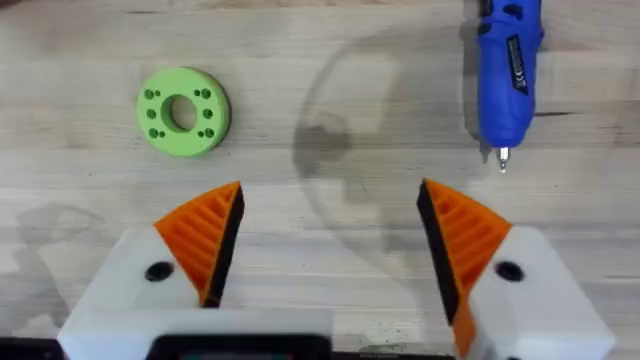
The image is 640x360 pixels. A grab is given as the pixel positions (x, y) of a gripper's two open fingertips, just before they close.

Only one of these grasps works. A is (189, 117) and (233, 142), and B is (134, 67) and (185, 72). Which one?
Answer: A

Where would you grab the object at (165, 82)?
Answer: [[174, 58], [186, 110]]

